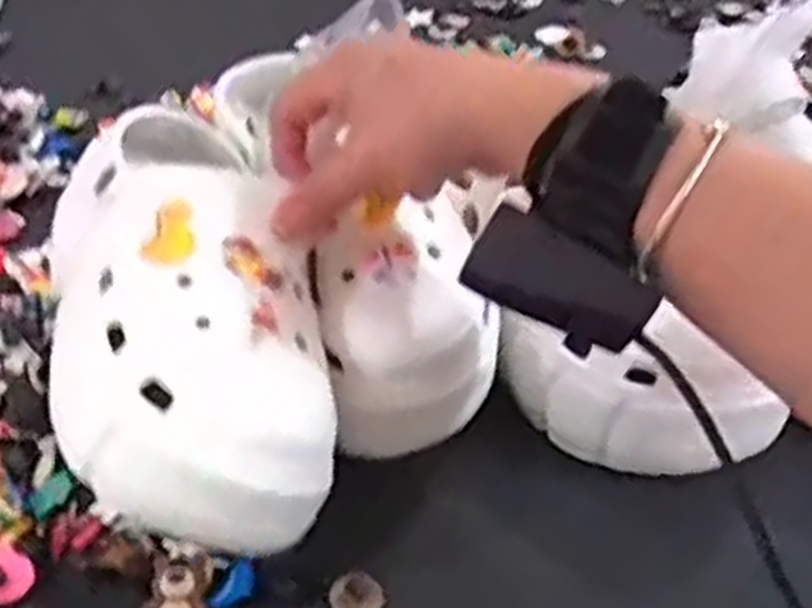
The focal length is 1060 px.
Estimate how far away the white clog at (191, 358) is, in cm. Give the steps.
Opposite edges: (193, 116), (193, 545)
Actual size ≈ 19.5 cm
Apparent size = 545 − 116 = 429 px
Distance from the camera = focal length × actual size ÷ apparent size = 1060 × 19.5 ÷ 429 = 48.2 cm
